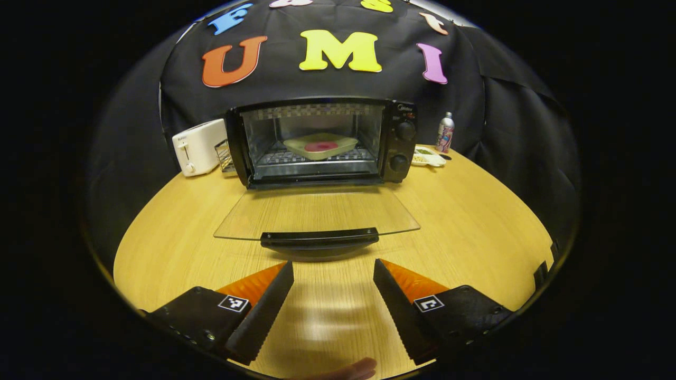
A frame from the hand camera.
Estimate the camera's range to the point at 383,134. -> around 259 mm
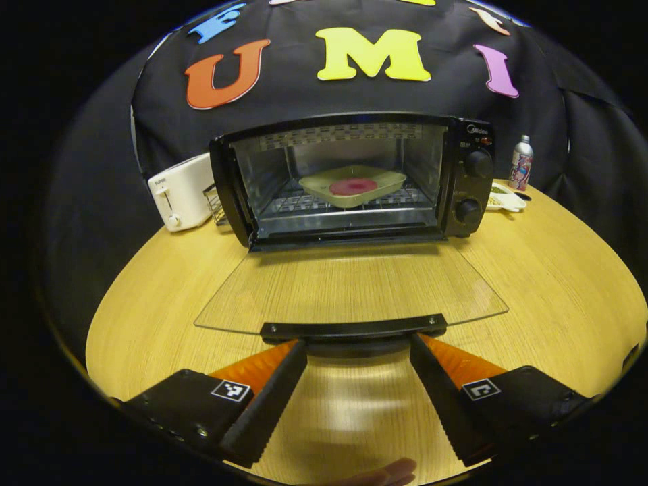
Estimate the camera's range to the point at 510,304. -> around 156 mm
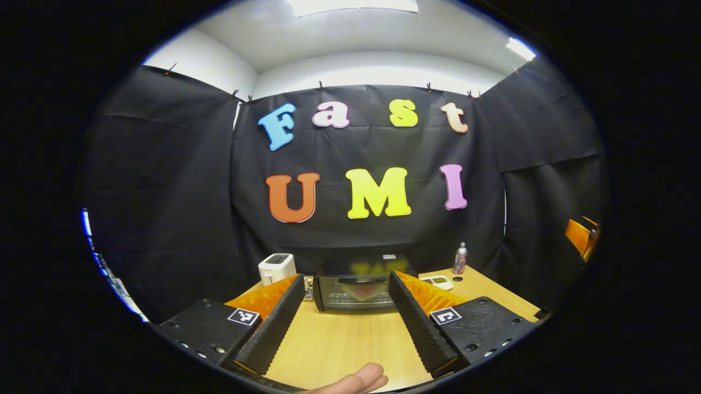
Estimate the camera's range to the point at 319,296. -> around 469 mm
